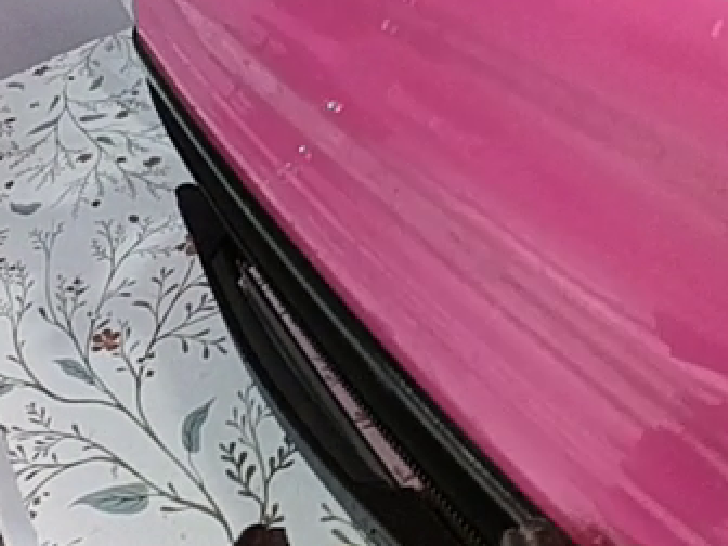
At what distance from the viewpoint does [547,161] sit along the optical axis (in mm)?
83

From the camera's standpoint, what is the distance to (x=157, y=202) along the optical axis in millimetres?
433

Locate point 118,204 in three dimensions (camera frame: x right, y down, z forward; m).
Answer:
(-0.151, -0.039, 0.435)

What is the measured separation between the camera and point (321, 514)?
268mm

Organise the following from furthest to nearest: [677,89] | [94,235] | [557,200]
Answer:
[94,235], [557,200], [677,89]

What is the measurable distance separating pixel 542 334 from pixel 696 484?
0.03 meters

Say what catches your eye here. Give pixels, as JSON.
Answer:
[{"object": "zipper band", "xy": [339, 408]}]

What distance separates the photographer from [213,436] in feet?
0.99

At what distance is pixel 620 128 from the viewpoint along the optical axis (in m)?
0.07

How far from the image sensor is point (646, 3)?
0.06m

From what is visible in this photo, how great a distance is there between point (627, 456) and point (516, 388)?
21 millimetres

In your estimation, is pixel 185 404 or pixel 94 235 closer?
pixel 185 404

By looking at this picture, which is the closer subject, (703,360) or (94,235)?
(703,360)

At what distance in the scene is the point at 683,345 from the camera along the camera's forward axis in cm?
7.4

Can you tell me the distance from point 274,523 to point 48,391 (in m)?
0.14

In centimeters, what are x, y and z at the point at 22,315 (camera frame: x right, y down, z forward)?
(-18.3, 2.7, 37.0)

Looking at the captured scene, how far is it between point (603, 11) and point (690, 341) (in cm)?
3.6

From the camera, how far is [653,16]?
0.06 m
